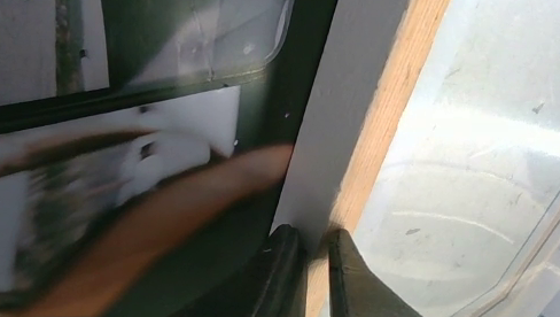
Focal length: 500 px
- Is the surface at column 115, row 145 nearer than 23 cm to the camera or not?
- Yes
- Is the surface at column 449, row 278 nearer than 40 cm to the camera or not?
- Yes
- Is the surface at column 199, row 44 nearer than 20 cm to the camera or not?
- Yes
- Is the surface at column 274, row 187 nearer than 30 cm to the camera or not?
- Yes
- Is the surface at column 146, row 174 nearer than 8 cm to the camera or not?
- No
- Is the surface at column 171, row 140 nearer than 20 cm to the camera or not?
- Yes
